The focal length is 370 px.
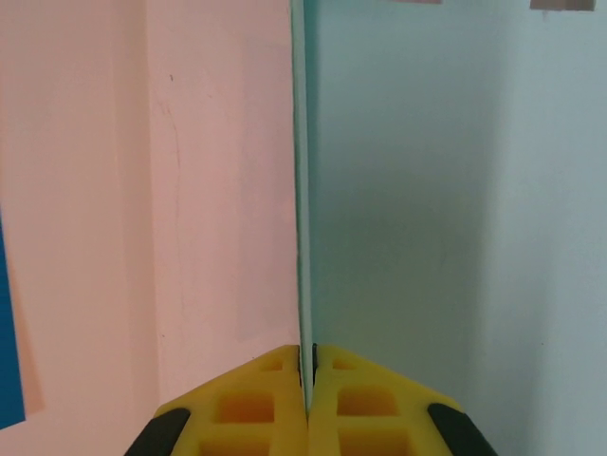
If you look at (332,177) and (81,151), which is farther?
(81,151)

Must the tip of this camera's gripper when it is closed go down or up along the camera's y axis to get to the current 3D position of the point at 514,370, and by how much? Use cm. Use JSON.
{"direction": "down", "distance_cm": 2.1}

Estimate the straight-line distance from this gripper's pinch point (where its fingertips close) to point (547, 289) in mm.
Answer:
94

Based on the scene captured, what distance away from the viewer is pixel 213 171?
0.29 metres

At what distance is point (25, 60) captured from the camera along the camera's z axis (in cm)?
31.8

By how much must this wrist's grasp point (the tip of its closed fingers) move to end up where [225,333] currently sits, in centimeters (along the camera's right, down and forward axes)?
(-6.7, 5.3, 21.5)

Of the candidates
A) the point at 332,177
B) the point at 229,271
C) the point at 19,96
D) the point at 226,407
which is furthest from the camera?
the point at 19,96

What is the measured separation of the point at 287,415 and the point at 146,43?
0.39 metres

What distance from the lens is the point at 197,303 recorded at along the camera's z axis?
0.34 m

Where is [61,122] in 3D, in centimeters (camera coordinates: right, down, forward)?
(-22.6, -9.8, 34.4)

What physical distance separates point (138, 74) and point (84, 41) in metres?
0.05

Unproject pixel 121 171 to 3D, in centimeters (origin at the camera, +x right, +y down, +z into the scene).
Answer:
(-18.9, -5.8, 38.6)

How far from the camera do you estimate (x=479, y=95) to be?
14.1 centimetres

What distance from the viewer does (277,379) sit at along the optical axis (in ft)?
0.24

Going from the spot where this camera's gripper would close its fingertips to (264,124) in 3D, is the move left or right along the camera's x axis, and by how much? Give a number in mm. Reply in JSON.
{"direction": "left", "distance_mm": 27}

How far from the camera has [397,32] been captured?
0.16m

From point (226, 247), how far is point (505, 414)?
210mm

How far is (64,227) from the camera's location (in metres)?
0.36

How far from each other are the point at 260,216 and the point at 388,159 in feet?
0.35

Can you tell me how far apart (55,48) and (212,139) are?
18.2 centimetres

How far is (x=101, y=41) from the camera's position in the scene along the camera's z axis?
0.35 m

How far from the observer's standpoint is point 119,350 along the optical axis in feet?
1.38

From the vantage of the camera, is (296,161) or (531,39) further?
(296,161)

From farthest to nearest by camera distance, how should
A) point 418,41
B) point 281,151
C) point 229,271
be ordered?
point 229,271 → point 281,151 → point 418,41

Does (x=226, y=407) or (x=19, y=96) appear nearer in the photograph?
(x=226, y=407)

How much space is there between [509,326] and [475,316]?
13 mm

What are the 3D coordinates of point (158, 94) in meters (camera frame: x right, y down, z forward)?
(-0.137, -0.126, 0.351)
